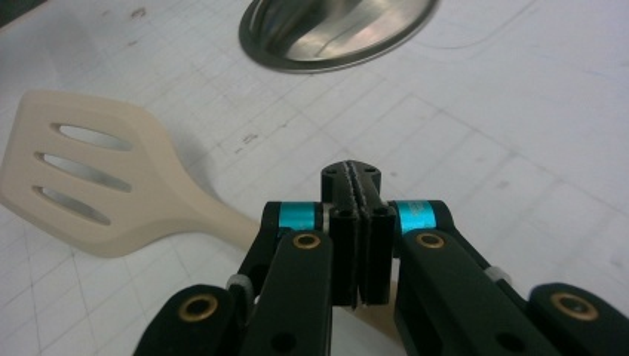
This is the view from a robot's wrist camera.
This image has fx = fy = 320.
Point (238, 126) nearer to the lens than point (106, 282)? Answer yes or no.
no
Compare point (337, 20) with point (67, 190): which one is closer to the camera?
point (67, 190)
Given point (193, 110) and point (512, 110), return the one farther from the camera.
point (193, 110)
